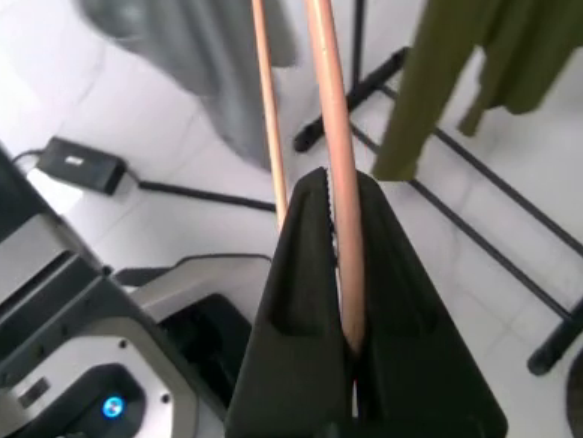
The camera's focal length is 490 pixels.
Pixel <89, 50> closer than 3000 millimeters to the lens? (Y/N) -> Y.
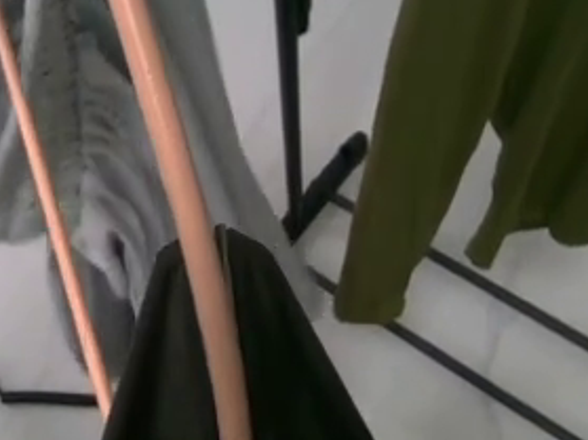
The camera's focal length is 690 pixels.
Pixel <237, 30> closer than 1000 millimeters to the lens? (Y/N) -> N.
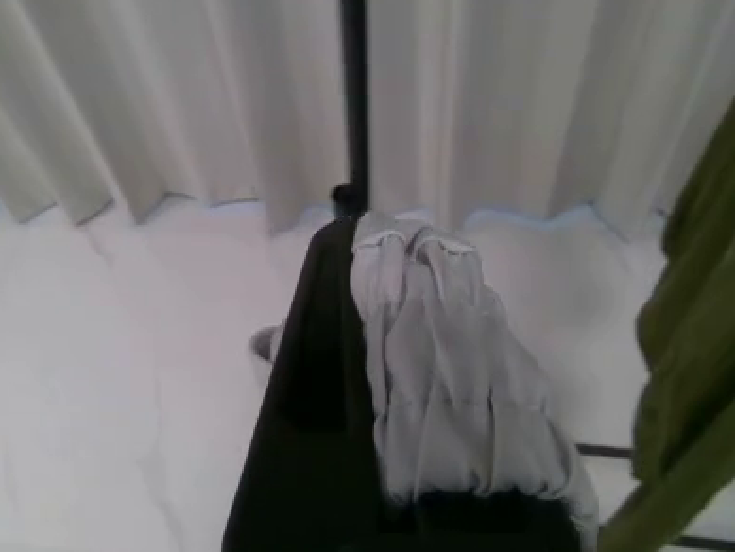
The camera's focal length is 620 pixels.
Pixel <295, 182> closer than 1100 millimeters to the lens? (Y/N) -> N.
